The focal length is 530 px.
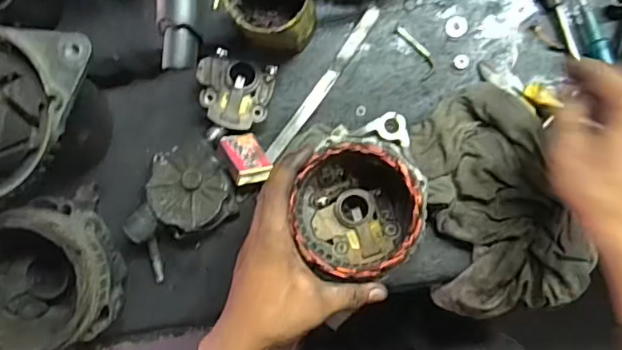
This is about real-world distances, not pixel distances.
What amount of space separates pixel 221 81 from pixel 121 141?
13.7 cm

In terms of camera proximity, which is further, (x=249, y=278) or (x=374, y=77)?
(x=374, y=77)

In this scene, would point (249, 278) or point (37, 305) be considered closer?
point (249, 278)

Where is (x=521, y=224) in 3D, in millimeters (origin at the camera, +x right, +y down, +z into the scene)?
(200, 47, 502)

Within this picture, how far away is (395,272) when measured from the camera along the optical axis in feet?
1.778

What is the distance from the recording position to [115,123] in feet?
1.897

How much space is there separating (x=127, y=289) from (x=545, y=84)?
48.0 centimetres

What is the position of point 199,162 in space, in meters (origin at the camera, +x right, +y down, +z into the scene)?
(-0.109, -0.012, 0.518)

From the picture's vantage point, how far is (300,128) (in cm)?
55.1

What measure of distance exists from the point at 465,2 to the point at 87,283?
460 millimetres

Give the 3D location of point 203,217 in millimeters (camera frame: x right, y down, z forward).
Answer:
(-104, 41, 513)

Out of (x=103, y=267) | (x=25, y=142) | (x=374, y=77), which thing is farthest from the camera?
(x=374, y=77)

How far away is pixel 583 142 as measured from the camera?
0.368m

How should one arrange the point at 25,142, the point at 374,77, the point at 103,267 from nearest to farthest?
the point at 25,142 → the point at 103,267 → the point at 374,77

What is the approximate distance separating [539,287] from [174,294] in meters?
0.378

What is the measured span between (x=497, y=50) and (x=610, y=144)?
0.217 meters

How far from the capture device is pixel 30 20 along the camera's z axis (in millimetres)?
535

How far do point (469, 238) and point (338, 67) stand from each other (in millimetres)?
217

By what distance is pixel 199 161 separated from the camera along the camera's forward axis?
0.518 meters

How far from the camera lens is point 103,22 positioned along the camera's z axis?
1.893 feet

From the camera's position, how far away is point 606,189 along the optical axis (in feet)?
1.157

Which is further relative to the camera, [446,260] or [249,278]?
[446,260]

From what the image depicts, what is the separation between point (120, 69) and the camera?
0.572 meters
